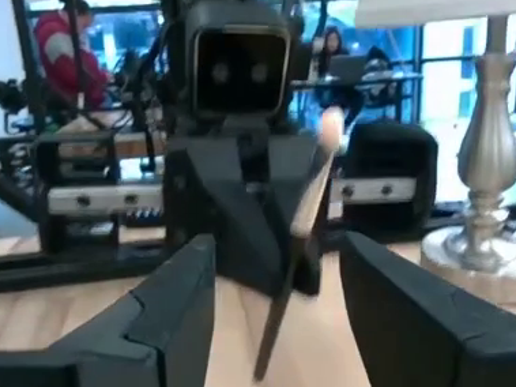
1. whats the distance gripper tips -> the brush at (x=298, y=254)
0.019 metres
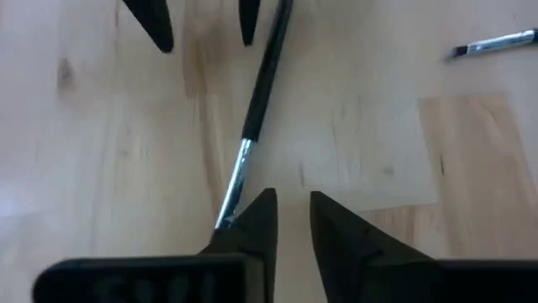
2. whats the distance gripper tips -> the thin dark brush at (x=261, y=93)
0.054 metres
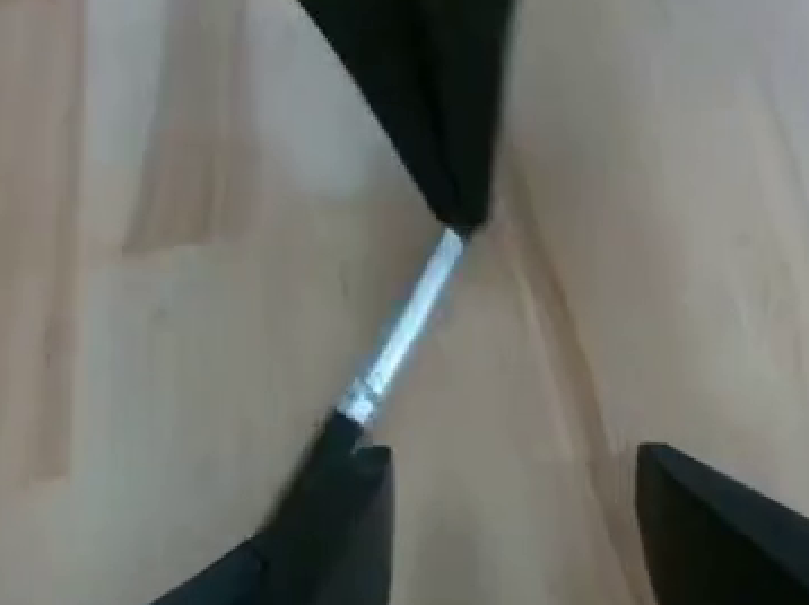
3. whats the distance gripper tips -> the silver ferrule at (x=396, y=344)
0.050 metres
